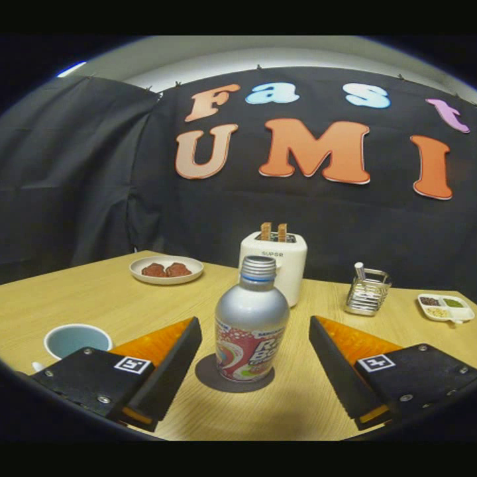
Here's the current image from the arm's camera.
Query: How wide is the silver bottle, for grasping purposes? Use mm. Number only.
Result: 67
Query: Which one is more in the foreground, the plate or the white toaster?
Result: white toaster
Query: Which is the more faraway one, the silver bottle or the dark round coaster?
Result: dark round coaster
